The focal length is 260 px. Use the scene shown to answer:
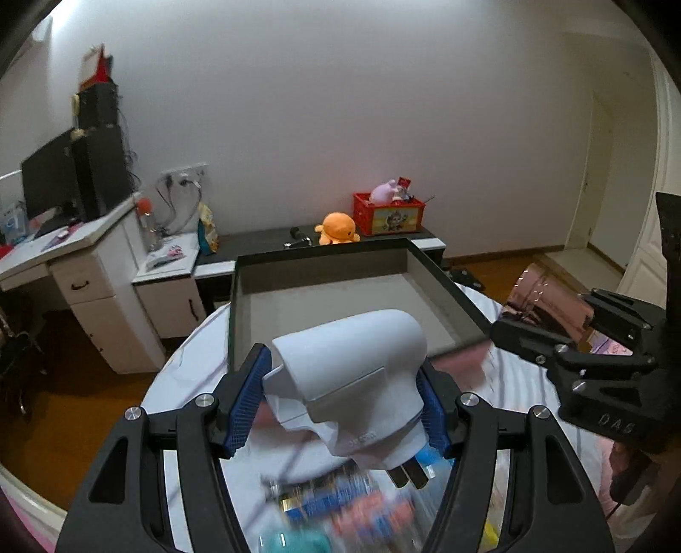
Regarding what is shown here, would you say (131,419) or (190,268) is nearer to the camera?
(131,419)

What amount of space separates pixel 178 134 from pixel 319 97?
2.227 feet

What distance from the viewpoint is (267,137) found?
1059 millimetres

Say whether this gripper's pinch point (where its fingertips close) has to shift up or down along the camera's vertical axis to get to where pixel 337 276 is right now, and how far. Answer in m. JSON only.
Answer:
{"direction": "up", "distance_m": 0.041}

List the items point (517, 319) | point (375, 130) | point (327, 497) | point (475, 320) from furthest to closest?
point (375, 130), point (475, 320), point (327, 497), point (517, 319)

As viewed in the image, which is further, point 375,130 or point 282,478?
point 375,130

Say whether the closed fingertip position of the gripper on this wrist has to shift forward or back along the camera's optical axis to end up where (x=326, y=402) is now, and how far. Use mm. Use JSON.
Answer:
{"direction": "back", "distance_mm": 66}

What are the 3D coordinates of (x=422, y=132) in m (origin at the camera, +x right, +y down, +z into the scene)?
(0.480, -0.807, 1.219)

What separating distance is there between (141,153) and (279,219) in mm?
819

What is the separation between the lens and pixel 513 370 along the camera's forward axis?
0.843 ft

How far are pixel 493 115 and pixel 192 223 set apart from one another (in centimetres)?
191.7

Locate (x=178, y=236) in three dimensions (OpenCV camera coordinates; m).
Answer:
(-0.787, -0.218, 1.141)

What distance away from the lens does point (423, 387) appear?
0.268 ft

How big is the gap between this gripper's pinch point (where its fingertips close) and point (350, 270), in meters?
0.286

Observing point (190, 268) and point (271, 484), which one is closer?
point (271, 484)

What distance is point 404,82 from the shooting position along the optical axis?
40.73 inches

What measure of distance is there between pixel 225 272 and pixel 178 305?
27.9cm

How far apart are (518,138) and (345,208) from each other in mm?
1426

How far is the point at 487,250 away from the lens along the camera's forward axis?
6.078 ft

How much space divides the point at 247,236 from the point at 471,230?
150.0 centimetres

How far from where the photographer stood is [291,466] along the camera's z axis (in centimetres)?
18.5

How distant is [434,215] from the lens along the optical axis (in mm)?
1542

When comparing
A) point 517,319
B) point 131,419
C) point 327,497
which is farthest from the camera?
point 327,497

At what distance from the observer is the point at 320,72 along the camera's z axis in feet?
3.061

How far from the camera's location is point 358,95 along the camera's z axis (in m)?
1.038

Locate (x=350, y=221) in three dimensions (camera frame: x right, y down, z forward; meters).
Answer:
(0.068, -0.255, 1.120)

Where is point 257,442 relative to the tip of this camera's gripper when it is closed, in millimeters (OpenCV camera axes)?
(-71, 116, 71)
